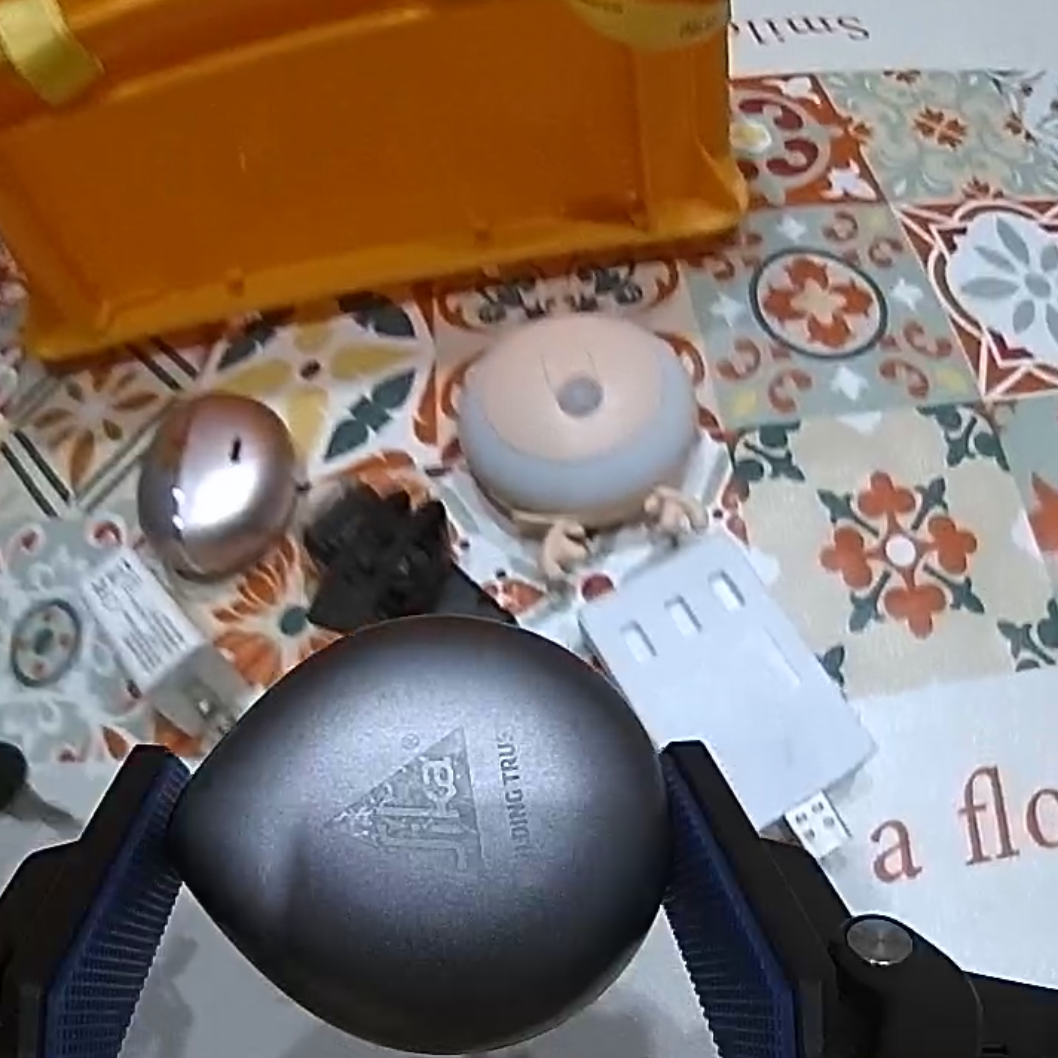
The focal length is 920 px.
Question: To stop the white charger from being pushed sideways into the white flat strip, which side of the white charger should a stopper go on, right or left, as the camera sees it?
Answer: Right

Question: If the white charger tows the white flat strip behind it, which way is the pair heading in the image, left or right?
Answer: Left

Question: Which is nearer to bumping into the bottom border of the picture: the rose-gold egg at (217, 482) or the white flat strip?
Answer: The white flat strip

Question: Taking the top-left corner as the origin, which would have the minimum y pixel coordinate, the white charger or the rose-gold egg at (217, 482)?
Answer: The rose-gold egg

